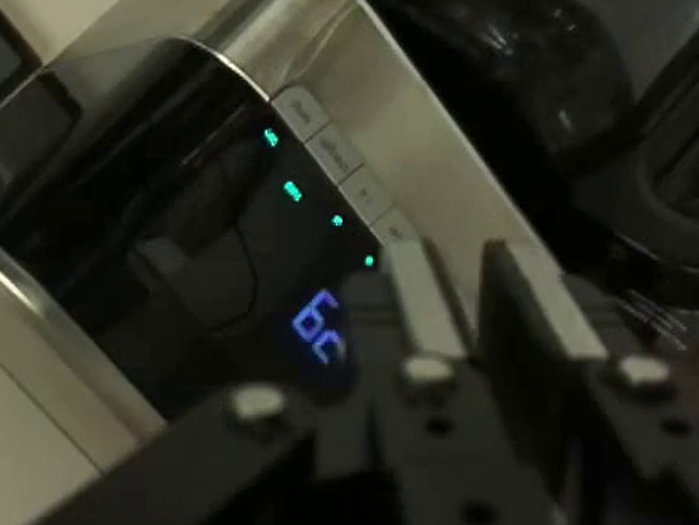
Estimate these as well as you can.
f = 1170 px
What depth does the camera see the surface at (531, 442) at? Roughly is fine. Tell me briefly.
Somewhere near 14cm.

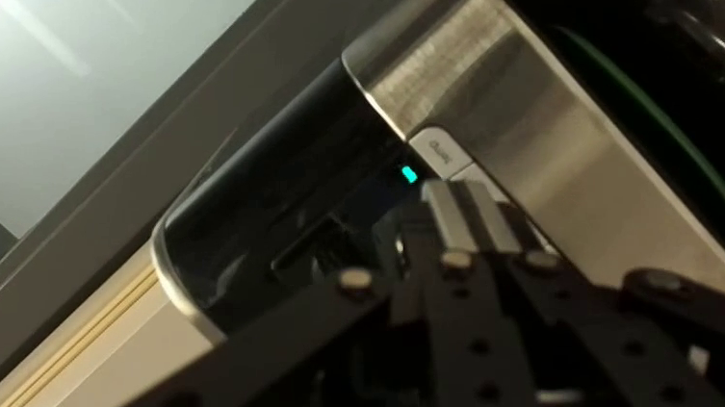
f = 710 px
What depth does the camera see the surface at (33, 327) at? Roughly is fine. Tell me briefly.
Somewhere near 65cm.

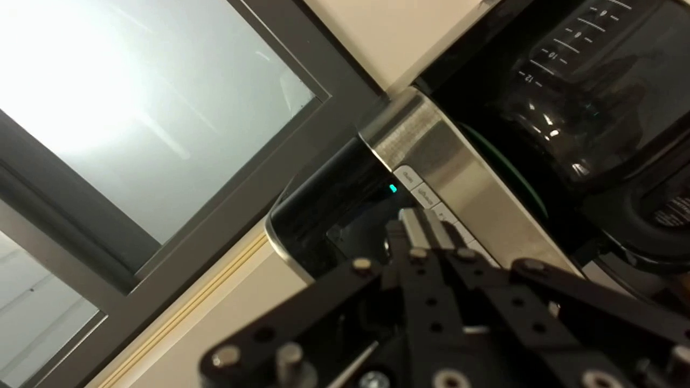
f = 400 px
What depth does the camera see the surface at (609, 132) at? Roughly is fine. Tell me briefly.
Somewhere near 25cm.

